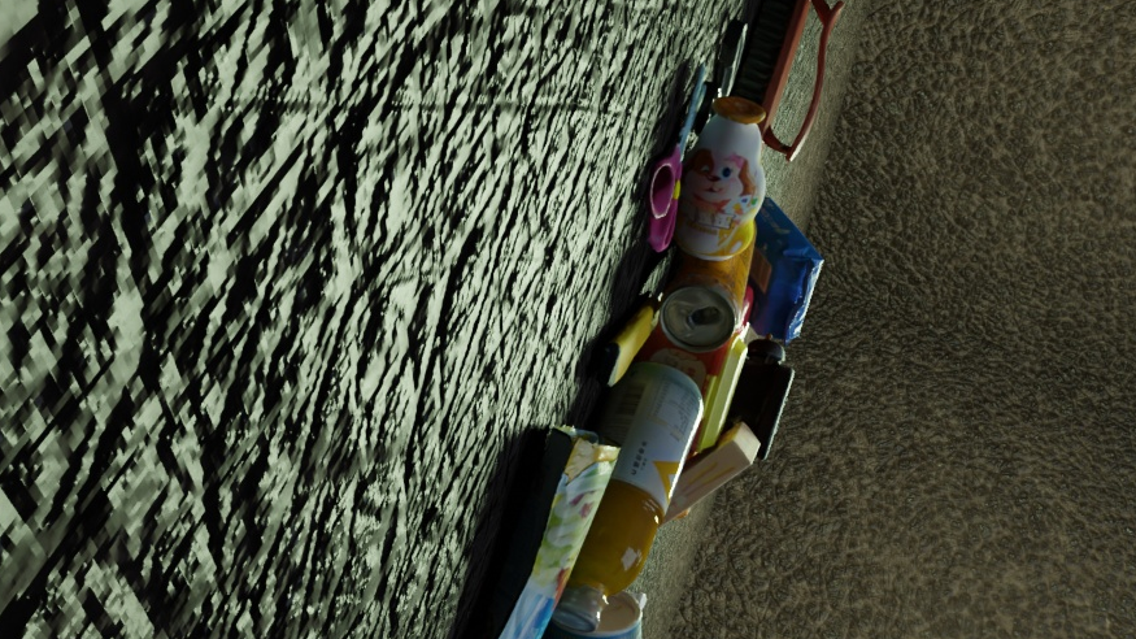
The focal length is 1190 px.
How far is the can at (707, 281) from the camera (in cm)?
88.7
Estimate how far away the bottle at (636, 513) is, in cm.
80.3
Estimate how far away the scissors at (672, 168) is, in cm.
75.9
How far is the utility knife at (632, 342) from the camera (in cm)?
81.9
